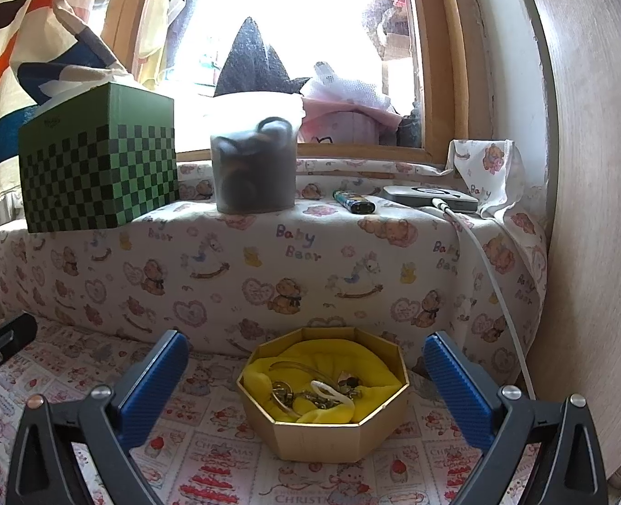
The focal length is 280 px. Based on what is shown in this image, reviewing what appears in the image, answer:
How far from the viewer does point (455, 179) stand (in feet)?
1.006

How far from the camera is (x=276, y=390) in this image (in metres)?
0.184

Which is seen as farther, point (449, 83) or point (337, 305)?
point (449, 83)

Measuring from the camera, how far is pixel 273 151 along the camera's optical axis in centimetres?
21.9

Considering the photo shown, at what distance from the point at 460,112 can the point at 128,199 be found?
0.400 metres

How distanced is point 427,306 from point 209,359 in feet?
0.703

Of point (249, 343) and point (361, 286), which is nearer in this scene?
point (361, 286)

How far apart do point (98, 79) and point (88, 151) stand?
3.13 inches

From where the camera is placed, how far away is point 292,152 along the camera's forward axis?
0.771 feet

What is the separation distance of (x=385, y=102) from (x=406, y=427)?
1.341 feet

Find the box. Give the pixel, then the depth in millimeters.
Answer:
(332,432), 134 millimeters

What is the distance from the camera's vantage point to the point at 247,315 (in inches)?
9.63

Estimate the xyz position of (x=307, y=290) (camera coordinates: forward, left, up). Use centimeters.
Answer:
(23.3, 0.2, -3.2)

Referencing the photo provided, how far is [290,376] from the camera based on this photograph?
0.674ft

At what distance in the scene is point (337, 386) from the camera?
7.92 inches

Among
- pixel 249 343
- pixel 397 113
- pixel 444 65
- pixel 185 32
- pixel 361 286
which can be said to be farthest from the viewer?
pixel 185 32

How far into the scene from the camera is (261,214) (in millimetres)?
224

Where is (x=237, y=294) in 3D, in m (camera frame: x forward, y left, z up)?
(0.239, 0.064, -0.037)
